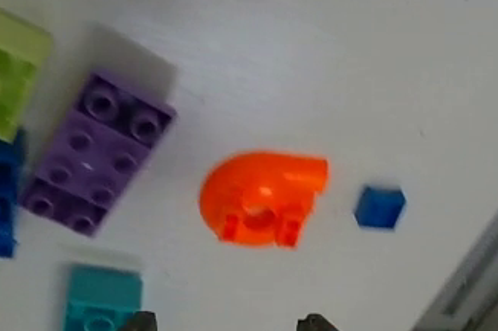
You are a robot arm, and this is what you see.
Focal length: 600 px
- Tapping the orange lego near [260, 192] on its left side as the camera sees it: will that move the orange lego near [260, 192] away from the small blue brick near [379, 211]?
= no
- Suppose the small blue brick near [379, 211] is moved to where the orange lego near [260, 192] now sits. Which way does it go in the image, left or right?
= left
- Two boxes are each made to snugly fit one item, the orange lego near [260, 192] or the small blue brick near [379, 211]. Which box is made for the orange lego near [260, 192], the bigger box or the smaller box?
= the bigger box
